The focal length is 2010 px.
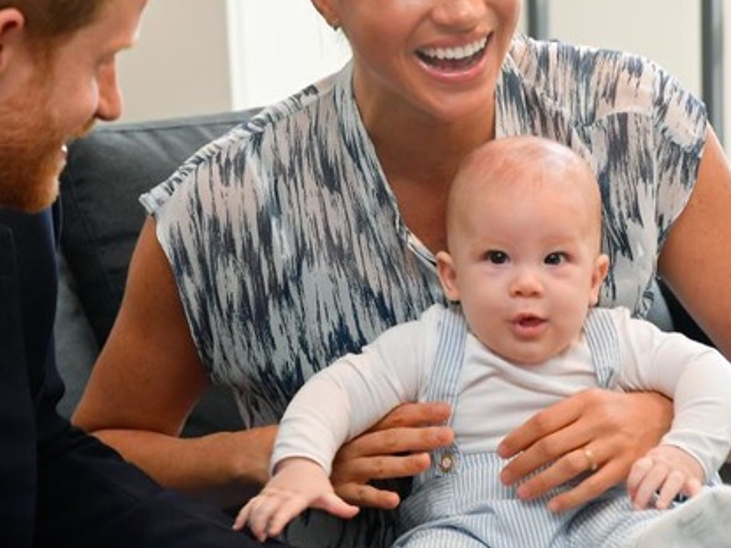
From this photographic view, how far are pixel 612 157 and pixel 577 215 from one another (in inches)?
9.0

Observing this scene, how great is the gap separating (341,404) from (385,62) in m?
0.38

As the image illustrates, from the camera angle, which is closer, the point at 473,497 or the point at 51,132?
the point at 51,132

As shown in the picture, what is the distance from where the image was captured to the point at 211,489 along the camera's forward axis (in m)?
2.36

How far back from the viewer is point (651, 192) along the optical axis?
232cm

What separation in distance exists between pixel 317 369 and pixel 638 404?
41 centimetres

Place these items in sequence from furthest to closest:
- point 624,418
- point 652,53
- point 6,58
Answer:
point 652,53, point 624,418, point 6,58

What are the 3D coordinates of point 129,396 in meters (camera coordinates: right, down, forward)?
(-0.28, 0.15, 2.43)

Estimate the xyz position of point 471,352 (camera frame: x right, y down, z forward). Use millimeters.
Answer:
(115, 85, 2173)

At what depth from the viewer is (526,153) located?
85.2 inches

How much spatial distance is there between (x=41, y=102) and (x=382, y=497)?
0.61 meters

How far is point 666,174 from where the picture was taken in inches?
91.7

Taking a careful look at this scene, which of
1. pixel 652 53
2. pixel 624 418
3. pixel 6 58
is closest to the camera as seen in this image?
pixel 6 58

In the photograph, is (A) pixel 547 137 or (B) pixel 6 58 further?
(A) pixel 547 137

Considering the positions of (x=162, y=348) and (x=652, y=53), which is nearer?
(x=162, y=348)

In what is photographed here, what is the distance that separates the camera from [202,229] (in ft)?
7.69

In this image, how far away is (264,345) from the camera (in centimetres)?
237

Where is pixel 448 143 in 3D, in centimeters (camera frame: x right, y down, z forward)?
(10, -15, 232)

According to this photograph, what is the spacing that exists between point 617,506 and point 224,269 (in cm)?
57

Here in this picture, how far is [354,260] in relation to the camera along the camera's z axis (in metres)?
2.33

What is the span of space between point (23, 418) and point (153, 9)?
148 inches

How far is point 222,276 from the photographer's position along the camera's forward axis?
235 cm

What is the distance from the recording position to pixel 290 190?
235 centimetres
